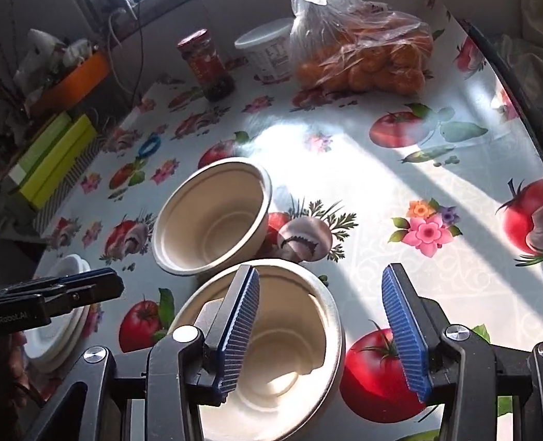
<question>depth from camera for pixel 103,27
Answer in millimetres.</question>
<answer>689 mm</answer>
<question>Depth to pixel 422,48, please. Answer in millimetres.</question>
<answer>333 mm</answer>
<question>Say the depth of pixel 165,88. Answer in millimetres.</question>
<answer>768 mm</answer>
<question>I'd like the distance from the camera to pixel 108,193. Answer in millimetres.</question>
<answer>542 mm</answer>
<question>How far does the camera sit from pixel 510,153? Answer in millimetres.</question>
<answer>224 mm</answer>
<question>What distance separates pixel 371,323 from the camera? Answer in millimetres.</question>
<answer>212 mm</answer>
